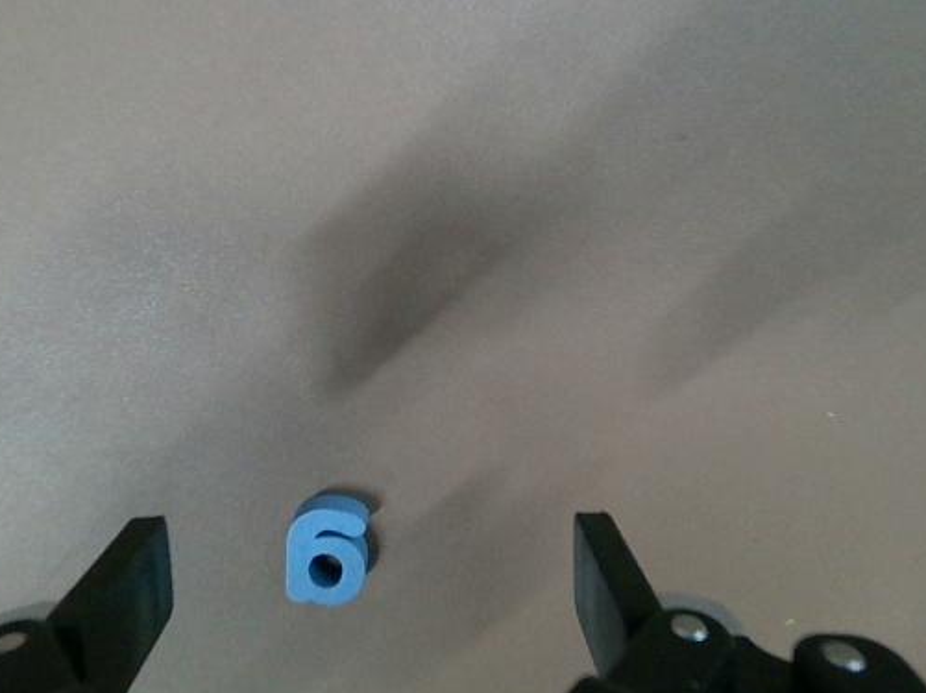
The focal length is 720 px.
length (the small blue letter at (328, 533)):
3.4 cm.
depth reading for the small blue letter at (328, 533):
21.1 cm.
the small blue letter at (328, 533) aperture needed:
2.3 cm.
